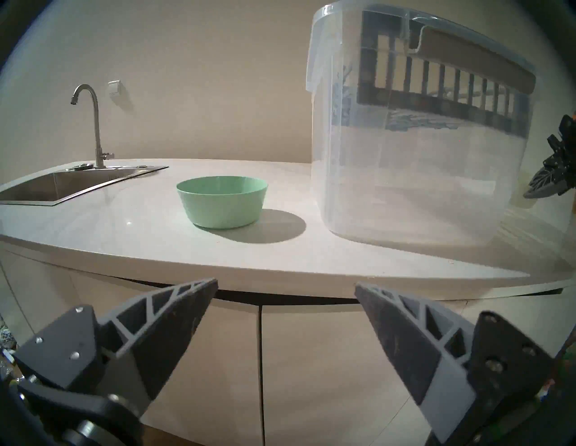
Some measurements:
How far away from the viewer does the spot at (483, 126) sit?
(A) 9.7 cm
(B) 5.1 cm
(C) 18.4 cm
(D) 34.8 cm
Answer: C
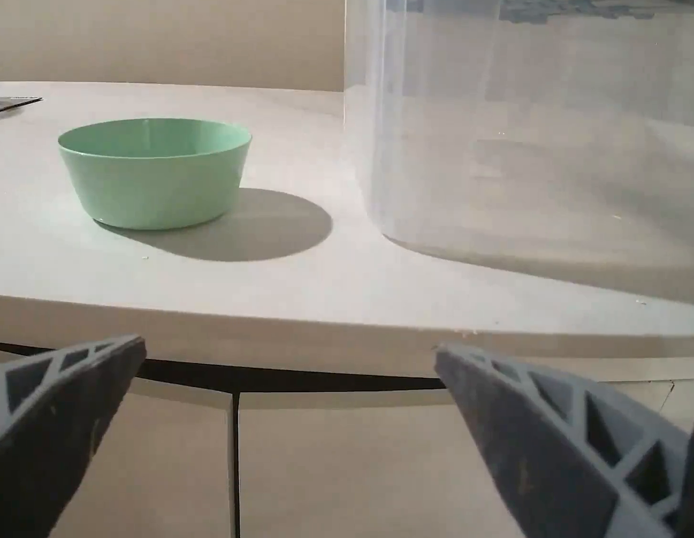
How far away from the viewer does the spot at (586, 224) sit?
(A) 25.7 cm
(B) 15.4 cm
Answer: A
